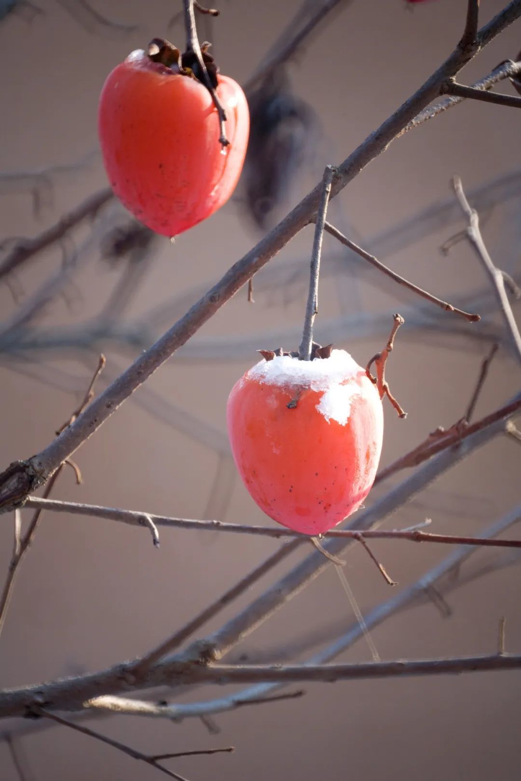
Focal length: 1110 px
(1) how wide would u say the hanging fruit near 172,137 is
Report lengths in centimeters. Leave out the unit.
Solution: 6
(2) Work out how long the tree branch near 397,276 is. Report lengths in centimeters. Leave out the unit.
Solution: 6
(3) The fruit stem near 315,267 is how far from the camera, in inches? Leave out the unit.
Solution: 14
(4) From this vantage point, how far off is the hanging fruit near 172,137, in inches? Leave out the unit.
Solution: 17
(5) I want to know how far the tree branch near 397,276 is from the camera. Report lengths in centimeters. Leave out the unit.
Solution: 39
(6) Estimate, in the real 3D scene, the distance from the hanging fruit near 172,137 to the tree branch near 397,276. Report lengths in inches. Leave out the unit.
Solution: 4
